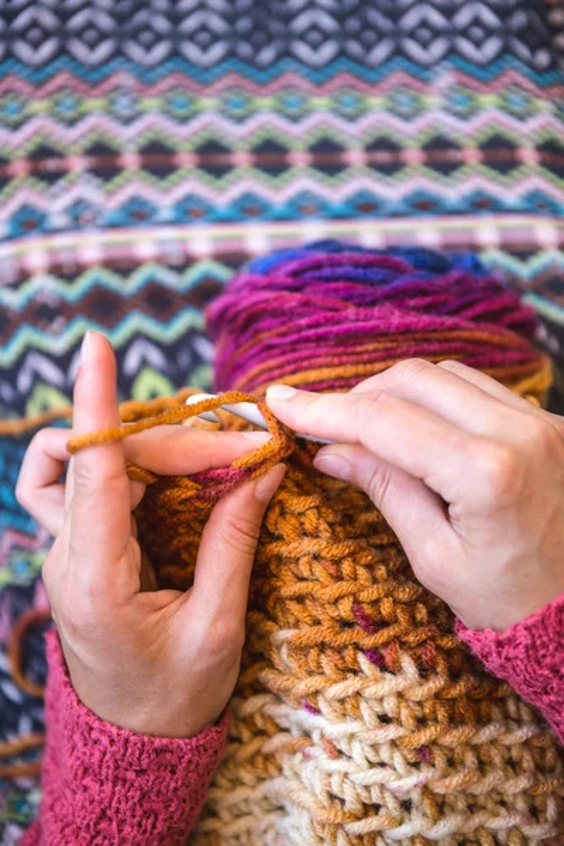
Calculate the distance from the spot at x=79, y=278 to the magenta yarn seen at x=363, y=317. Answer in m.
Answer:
Somewhere around 0.183 m.
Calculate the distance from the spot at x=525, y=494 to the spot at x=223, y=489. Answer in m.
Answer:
Somewhere around 0.120 m.
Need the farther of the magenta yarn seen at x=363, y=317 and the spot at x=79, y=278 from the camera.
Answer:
The spot at x=79, y=278, by depth.
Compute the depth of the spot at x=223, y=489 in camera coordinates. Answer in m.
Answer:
I'd say 0.499 m.
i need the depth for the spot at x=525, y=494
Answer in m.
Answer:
About 0.456 m.
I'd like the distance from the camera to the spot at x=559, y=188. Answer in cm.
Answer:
69.3 cm.
